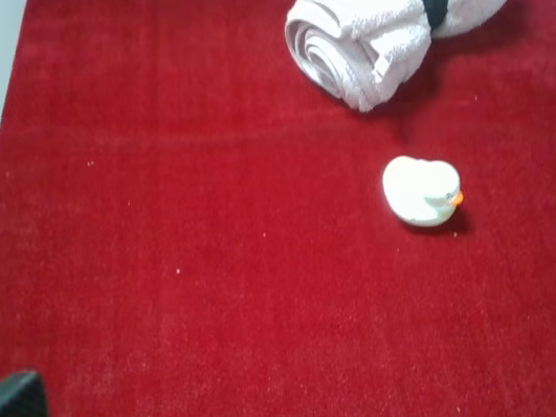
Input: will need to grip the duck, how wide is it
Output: 4.8 centimetres.
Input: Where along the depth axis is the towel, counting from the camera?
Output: 41.4 centimetres.
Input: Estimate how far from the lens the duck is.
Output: 39.6 centimetres.
